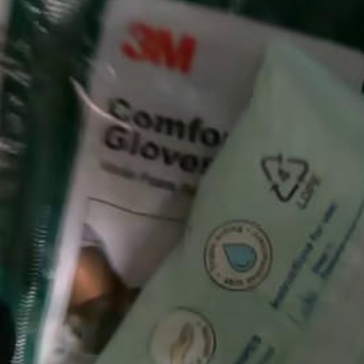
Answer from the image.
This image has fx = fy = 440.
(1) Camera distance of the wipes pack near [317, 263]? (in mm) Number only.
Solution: 91
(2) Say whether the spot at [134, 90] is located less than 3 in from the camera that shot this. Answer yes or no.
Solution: no
